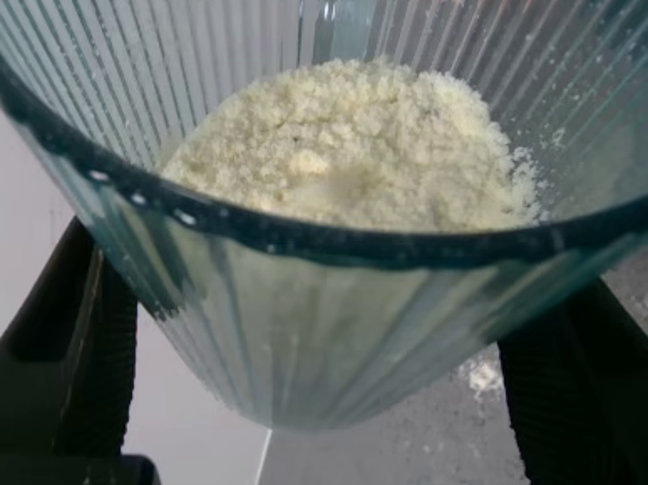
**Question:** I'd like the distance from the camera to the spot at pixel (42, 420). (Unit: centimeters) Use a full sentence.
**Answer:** From the lens, the spot at pixel (42, 420) is about 6.7 centimeters away.

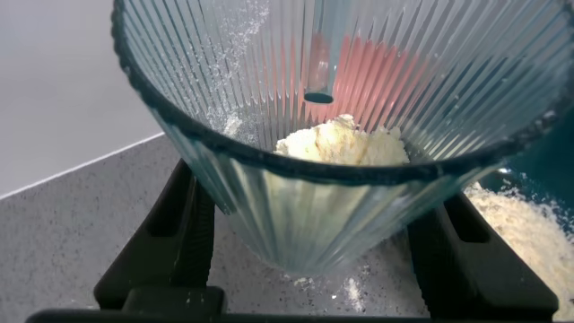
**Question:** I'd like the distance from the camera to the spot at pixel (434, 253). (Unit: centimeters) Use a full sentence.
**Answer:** From the lens, the spot at pixel (434, 253) is about 8.6 centimeters away.

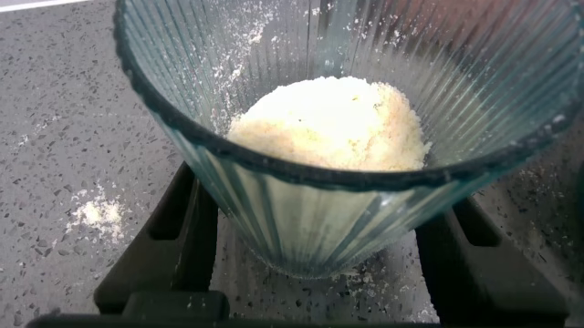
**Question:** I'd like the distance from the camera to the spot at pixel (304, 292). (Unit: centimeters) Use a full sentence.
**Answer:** From the lens, the spot at pixel (304, 292) is about 12.8 centimeters away.

